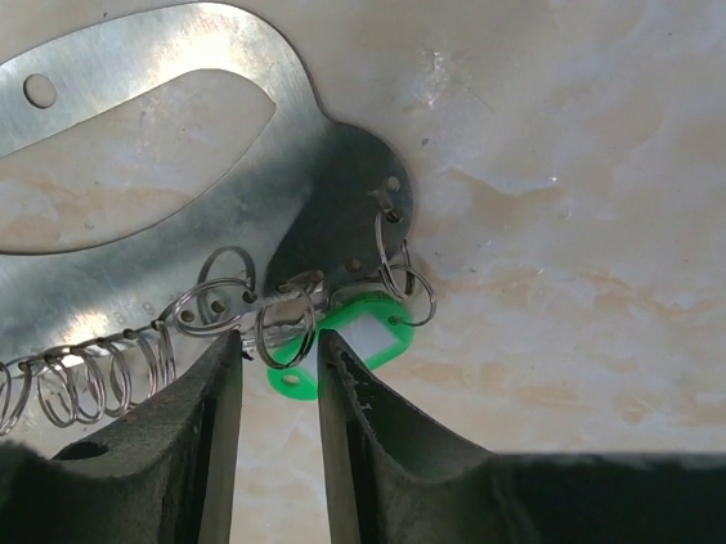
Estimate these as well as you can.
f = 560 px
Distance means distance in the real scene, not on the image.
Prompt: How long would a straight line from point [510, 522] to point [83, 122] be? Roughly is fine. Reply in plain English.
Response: Measured point to point, point [510, 522] and point [83, 122] are 13 cm apart.

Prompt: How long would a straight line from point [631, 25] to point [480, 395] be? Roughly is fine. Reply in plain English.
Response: Measured point to point, point [631, 25] and point [480, 395] are 11 cm apart.

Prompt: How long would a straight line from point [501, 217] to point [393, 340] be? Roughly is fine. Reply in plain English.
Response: Measured point to point, point [501, 217] and point [393, 340] are 5 cm apart.

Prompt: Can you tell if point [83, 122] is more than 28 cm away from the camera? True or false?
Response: False

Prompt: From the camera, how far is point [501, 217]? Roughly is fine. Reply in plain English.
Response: From the lens, point [501, 217] is about 15 cm away.

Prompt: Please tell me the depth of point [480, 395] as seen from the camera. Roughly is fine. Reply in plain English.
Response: The z-distance from the camera to point [480, 395] is 18 cm.

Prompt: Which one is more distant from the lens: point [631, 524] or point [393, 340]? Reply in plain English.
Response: Of point [631, 524] and point [393, 340], the one sitting further away is point [393, 340].

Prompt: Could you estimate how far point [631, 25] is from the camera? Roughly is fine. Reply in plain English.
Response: Point [631, 25] appears at a camera distance of 12 cm.

